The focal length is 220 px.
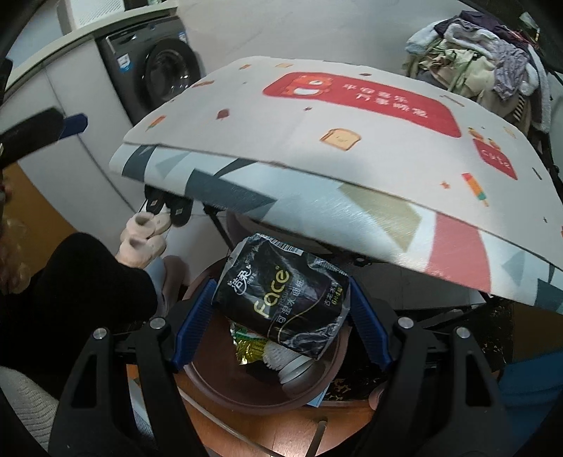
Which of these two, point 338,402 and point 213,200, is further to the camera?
point 338,402

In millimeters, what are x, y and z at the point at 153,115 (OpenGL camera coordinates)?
(-287, 247, -379)

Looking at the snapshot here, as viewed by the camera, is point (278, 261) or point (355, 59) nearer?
point (278, 261)

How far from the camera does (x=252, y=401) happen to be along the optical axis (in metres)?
0.228

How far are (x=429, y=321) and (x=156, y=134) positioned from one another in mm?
887

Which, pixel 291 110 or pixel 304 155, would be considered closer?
pixel 304 155

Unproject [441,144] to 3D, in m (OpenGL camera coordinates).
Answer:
(0.228, 0.115, -0.232)

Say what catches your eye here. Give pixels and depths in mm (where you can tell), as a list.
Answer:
- crumpled black tissue wrapper [282,299]: 99 mm
- round brown plastic bin [259,383]

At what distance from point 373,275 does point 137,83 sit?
1.244 metres

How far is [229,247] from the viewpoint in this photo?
2.204 feet

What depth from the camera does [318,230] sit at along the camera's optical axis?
19.1 cm

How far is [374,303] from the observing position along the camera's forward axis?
86 mm

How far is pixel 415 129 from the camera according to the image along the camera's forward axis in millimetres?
255

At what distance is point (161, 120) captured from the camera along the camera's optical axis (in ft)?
1.158

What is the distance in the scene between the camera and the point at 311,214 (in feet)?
0.643

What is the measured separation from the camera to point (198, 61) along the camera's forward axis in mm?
1016

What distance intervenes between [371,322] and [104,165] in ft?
3.339

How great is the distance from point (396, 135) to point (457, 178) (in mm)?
101
